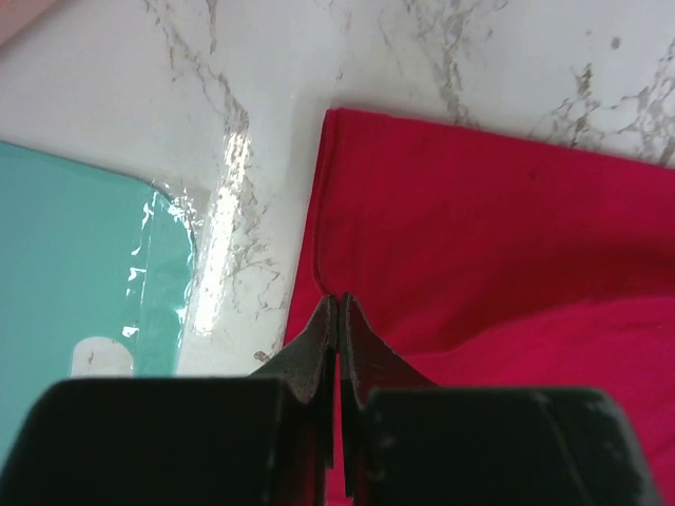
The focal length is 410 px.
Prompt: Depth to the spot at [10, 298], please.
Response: 19.5cm or so.

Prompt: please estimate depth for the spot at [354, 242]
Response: Roughly 19.6cm.

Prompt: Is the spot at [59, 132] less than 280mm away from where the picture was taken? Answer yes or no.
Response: Yes

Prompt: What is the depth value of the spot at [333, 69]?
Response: It's 17.3cm away.

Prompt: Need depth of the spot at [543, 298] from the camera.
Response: About 20.9cm from the camera.

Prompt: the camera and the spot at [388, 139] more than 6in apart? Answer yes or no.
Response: Yes

